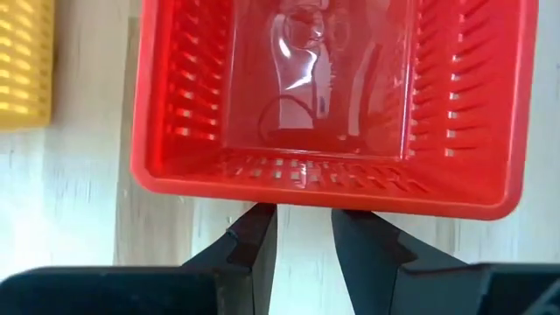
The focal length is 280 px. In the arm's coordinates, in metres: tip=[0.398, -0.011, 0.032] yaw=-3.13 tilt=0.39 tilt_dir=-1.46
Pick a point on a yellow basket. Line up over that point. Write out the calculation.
Yellow basket: pixel (26, 14)
Where the gripper would land: (304, 198)
Offset right in the image ≈ -0.139 m
Offset up in the image ≈ 0.094 m
Image right, in the arm's axes = (cos(yaw), sin(yaw)) = (cos(-3.13), sin(-3.13)) = (-1.000, -0.012)
Image up, in the arm's axes = (-sin(yaw), cos(yaw)) = (0.012, -1.000)
Move = offset right × image right + offset up × image up = -0.139 × (-1.000, -0.012) + 0.094 × (0.012, -1.000) = (0.140, -0.092) m
New position = tip + move = (0.398, -0.011) + (0.140, -0.092) = (0.538, -0.103) m
Distance to move = √(0.140² + (-0.092)²) = 0.168 m
Lined up before the move (within 0.02 m)? 0.168 ≥ 0.02, so no
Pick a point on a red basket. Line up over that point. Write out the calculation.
Red basket: pixel (335, 103)
Where the gripper would land: (304, 198)
Offset right in the image ≈ 0.017 m
Offset up in the image ≈ 0.051 m
Image right, in the arm's axes = (cos(yaw), sin(yaw)) = (cos(-3.13), sin(-3.13)) = (-1.000, -0.012)
Image up, in the arm's axes = (-sin(yaw), cos(yaw)) = (0.012, -1.000)
Move = offset right × image right + offset up × image up = 0.017 × (-1.000, -0.012) + 0.051 × (0.012, -1.000) = (-0.016, -0.051) m
New position = tip + move = (0.398, -0.011) + (-0.016, -0.051) = (0.382, -0.062) m
Distance to move = √((-0.016)² + (-0.051)²) = 0.053 m
Lined up before the move (within 0.02 m)? 0.053 ≥ 0.02, so no
